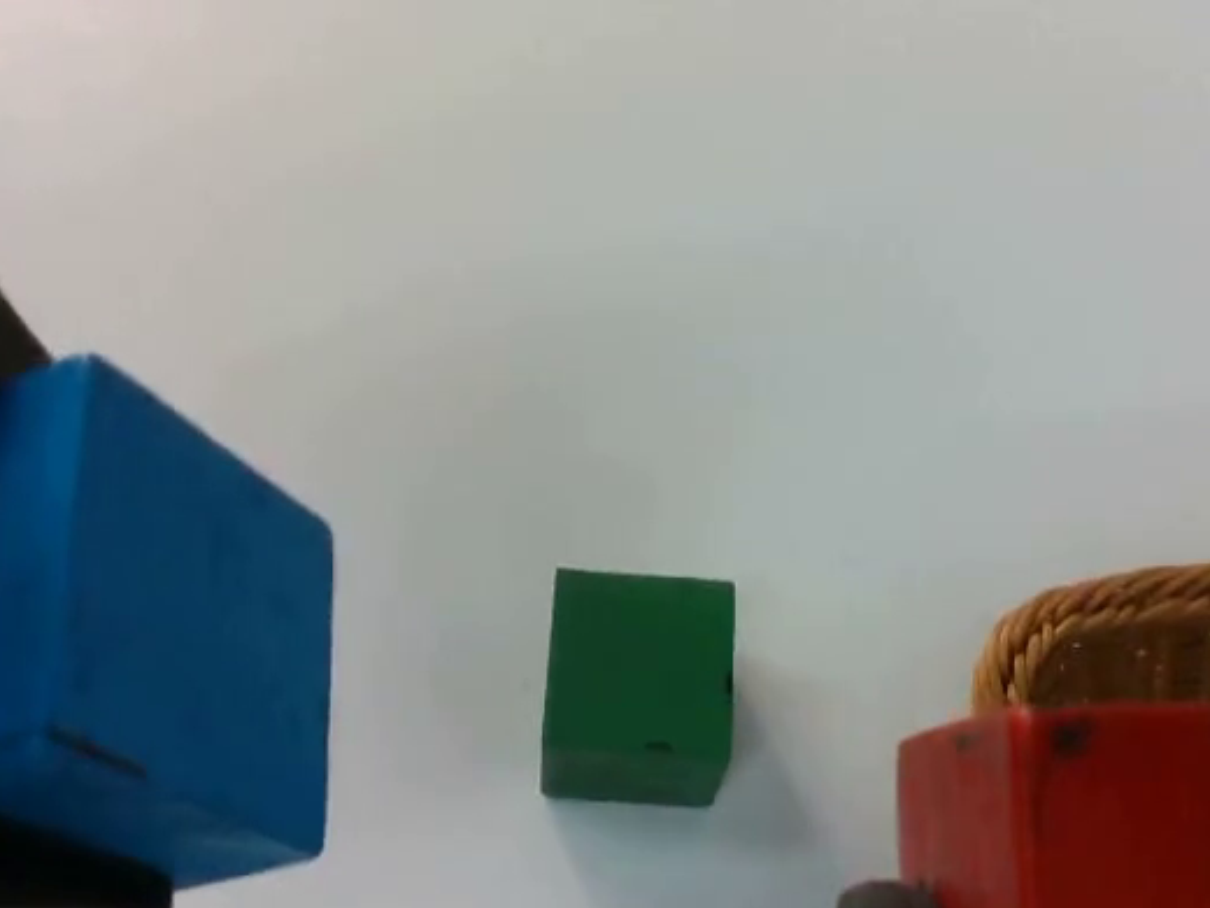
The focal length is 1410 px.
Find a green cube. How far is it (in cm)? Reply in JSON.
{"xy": [638, 687], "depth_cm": 36.2}
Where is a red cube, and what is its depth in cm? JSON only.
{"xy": [1185, 897], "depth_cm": 8.4}
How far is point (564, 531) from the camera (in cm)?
43.5
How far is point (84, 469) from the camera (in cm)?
15.1
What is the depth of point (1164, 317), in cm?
49.2
